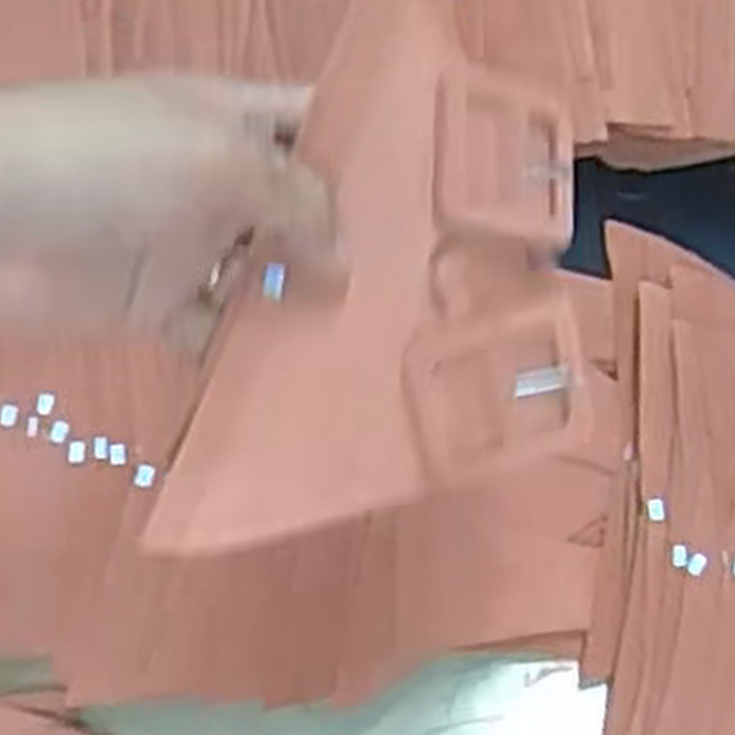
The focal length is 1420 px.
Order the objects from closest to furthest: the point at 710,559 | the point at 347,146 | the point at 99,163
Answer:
the point at 99,163
the point at 347,146
the point at 710,559

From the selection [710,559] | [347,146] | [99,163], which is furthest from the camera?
[710,559]

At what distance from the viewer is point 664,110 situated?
552 millimetres

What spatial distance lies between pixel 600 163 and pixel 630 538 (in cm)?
16.2

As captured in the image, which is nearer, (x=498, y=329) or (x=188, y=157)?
(x=188, y=157)

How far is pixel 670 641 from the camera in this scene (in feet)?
1.762

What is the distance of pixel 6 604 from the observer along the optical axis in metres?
0.560

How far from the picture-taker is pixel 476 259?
0.401 metres

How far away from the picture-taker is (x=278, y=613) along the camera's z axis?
0.534 meters

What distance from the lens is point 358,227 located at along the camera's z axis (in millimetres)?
391

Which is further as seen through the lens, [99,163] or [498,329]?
[498,329]

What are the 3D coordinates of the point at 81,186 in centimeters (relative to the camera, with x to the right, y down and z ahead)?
(-6.8, -4.3, 34.7)

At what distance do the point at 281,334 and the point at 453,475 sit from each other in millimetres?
63

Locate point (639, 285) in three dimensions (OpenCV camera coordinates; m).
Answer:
(0.106, -0.032, 0.545)

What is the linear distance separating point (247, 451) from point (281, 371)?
0.024m

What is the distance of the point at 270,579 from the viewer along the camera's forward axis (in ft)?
1.743

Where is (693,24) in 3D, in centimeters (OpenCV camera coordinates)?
(13.2, -13.9, 56.2)

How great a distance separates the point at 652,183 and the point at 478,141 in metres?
0.211

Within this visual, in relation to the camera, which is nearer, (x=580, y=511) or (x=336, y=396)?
(x=336, y=396)

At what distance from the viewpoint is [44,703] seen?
1.847 ft

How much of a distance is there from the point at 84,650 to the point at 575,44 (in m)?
0.305

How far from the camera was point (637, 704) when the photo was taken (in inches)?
21.52

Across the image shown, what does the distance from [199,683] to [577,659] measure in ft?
0.479
